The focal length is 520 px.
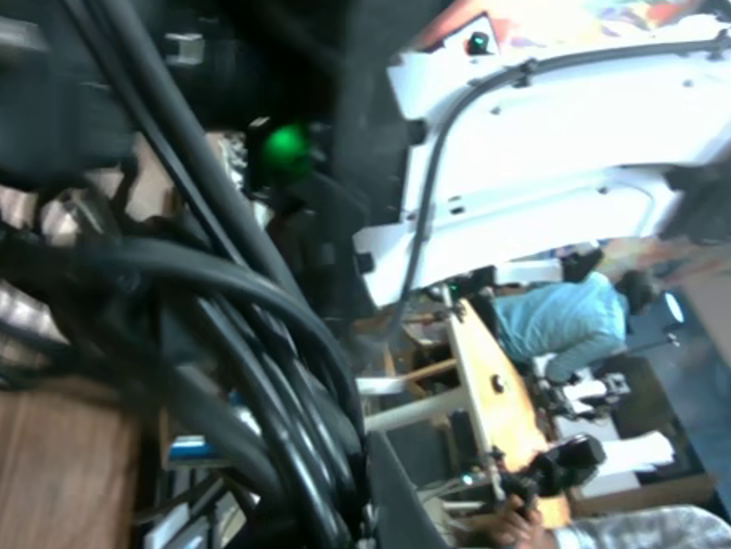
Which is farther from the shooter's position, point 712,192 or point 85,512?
point 712,192

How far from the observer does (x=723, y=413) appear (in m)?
3.05

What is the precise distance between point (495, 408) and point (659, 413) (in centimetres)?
208.5

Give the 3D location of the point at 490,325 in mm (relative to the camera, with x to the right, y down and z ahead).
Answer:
(544, 224, 2297)

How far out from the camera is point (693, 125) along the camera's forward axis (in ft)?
0.86

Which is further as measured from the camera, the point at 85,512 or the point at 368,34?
the point at 85,512

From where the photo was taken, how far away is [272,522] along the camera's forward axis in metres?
0.06

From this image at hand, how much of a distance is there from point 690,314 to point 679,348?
0.24m

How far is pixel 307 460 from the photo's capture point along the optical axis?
0.08 meters

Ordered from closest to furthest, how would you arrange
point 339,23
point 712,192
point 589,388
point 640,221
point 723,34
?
1. point 339,23
2. point 723,34
3. point 712,192
4. point 640,221
5. point 589,388

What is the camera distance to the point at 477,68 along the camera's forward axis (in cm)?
24.4

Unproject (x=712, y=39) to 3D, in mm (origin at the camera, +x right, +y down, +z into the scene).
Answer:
(170, -115, 258)

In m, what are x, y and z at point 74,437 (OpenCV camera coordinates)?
(-0.166, 0.093, 0.288)

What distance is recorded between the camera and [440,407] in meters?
1.53

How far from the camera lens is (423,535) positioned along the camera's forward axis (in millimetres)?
59

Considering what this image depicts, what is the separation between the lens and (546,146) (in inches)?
10.17

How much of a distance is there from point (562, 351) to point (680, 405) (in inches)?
51.18

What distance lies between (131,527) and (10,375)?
11.3 centimetres

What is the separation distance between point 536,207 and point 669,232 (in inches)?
3.74

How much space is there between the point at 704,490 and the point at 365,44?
3.50 meters

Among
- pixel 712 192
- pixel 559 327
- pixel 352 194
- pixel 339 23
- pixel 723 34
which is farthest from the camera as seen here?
pixel 559 327

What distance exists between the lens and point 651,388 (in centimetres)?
309.1

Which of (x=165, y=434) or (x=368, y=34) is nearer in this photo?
(x=368, y=34)
